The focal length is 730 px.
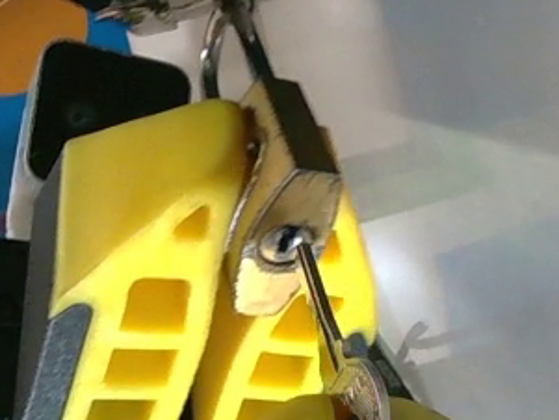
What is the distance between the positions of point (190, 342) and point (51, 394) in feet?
0.075

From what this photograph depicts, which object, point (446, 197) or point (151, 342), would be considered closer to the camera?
point (151, 342)

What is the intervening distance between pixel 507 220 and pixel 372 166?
0.556 feet

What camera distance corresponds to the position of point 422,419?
8.5 centimetres

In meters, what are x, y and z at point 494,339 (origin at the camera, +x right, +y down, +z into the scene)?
(0.069, 0.041, 0.230)

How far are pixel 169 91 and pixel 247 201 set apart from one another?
0.116m

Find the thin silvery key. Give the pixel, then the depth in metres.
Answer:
[329, 324], 0.103 metres

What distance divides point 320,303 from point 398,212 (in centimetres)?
22.4

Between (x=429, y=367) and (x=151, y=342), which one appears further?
(x=429, y=367)

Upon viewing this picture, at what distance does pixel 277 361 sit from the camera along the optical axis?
0.431 ft

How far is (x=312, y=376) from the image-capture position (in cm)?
13.4

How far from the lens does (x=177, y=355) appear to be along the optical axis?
0.124m

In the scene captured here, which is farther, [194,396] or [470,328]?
[470,328]

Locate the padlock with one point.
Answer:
[279, 192]

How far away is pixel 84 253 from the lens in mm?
114

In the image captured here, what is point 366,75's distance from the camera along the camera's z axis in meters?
0.314

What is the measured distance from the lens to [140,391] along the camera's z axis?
12.4 cm

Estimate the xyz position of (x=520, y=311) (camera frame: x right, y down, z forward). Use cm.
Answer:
(6.7, 2.8, 19.9)

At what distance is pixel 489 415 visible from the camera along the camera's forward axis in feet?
0.859
